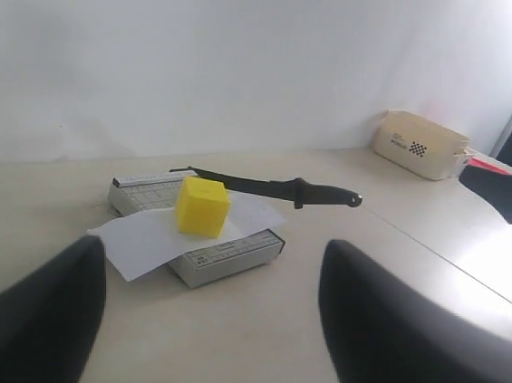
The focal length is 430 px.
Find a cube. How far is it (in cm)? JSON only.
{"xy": [202, 205], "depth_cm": 59.9}
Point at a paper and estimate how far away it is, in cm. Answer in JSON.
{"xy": [142, 241], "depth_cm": 57.9}
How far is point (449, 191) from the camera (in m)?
1.28
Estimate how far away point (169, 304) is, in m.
0.53
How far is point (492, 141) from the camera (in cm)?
236.9
